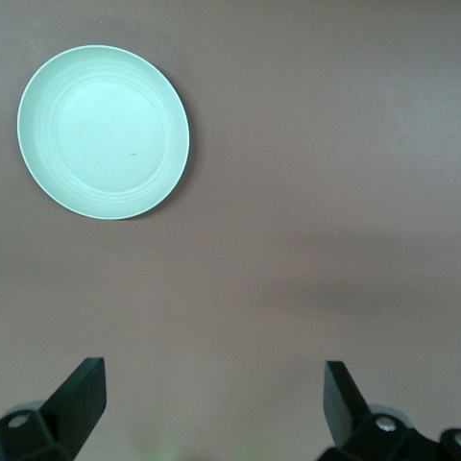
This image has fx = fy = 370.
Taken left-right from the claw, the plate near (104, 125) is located 0.177 meters left.
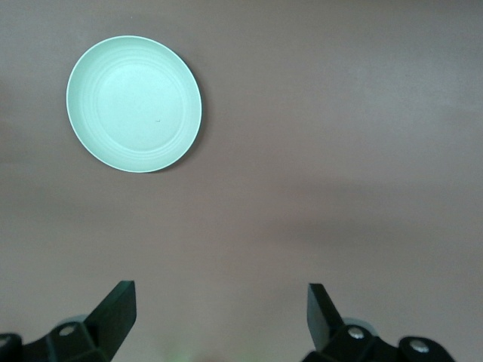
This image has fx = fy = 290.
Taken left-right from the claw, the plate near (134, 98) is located 0.176 meters left.
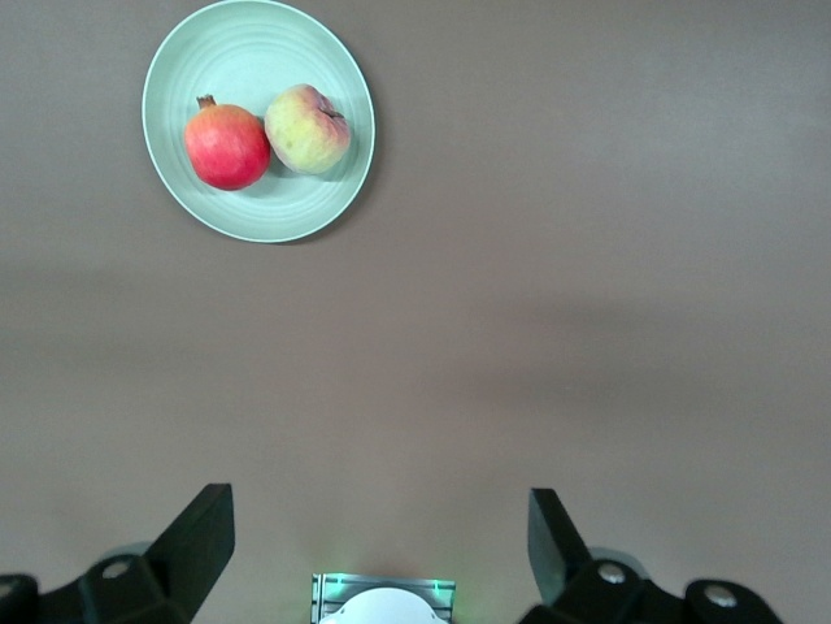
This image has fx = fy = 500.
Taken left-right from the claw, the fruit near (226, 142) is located 0.157 meters left.
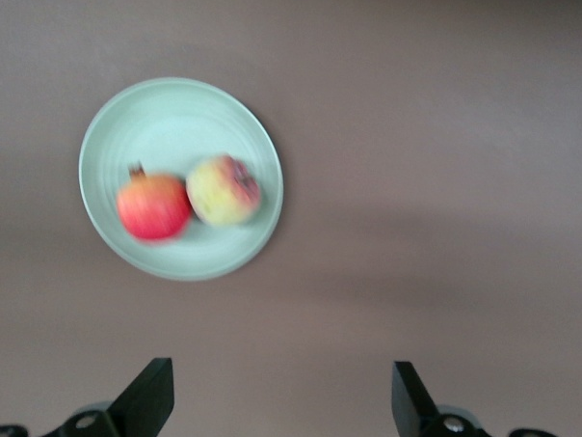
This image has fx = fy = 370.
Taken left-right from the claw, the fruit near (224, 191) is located 0.076 meters left.
